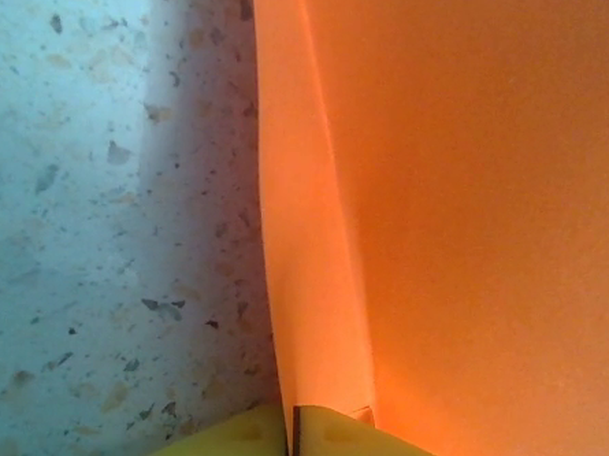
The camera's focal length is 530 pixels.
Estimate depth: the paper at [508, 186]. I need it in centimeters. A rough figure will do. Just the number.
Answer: 9
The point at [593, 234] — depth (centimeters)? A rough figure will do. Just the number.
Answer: 9
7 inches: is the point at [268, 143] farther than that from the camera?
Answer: No.
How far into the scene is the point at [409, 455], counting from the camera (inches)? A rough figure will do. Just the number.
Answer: 3
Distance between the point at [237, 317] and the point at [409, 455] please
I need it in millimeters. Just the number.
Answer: 32
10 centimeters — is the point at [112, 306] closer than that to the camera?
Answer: Yes.
